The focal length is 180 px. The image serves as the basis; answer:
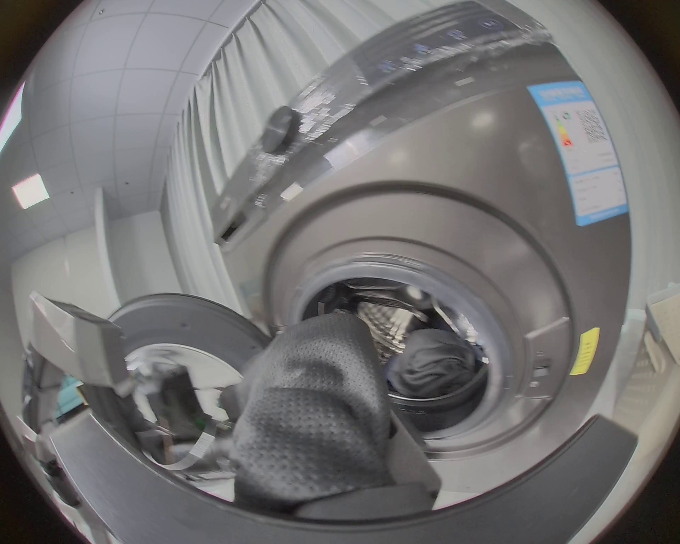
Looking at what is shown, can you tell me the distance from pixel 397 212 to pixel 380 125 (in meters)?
0.081

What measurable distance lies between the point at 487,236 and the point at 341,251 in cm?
14.9

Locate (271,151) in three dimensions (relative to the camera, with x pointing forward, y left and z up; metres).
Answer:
(0.190, 0.084, 0.146)

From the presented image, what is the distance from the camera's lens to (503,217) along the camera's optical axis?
4.36 inches

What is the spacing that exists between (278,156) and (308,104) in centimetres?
7.2

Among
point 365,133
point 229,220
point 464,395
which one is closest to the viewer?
point 365,133

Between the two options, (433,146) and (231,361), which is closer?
(433,146)

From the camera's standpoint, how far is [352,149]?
0.509ft

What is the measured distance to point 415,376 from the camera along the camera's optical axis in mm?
325

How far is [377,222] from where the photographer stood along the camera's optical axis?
176mm

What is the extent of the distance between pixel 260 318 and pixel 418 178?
377mm

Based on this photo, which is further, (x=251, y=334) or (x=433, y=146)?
(x=251, y=334)

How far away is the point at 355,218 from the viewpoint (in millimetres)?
187

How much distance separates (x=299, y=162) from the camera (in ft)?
0.616

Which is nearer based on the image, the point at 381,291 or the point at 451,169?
the point at 451,169

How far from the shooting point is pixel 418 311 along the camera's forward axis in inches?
18.73

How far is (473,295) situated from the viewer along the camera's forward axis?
0.144 meters

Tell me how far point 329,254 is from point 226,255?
277mm

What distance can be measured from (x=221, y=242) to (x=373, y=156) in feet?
1.180

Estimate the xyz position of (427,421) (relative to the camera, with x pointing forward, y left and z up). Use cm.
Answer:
(24.7, -15.1, -26.1)

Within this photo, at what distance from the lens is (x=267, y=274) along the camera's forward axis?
30.5cm

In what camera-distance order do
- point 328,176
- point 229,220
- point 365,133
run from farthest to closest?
point 229,220
point 328,176
point 365,133

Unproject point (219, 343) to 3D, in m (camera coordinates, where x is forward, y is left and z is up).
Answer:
(0.276, 0.212, -0.126)
